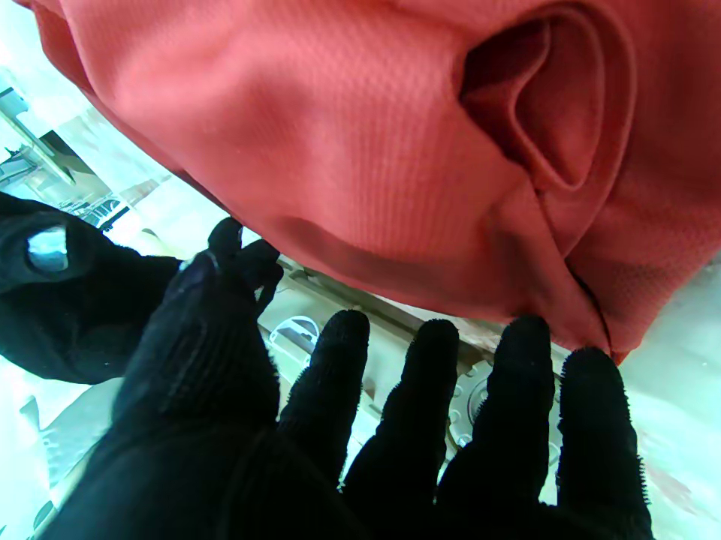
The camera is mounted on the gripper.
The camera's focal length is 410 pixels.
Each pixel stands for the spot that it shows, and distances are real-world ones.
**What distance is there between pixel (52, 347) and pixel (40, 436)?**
29.2 inches

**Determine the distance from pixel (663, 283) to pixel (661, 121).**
1.7 inches

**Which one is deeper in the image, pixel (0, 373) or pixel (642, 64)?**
Pixel (0, 373)

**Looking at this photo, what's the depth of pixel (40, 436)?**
27.9 inches

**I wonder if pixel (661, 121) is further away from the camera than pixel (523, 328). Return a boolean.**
False

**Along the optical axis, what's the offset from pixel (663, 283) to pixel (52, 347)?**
2.6 inches

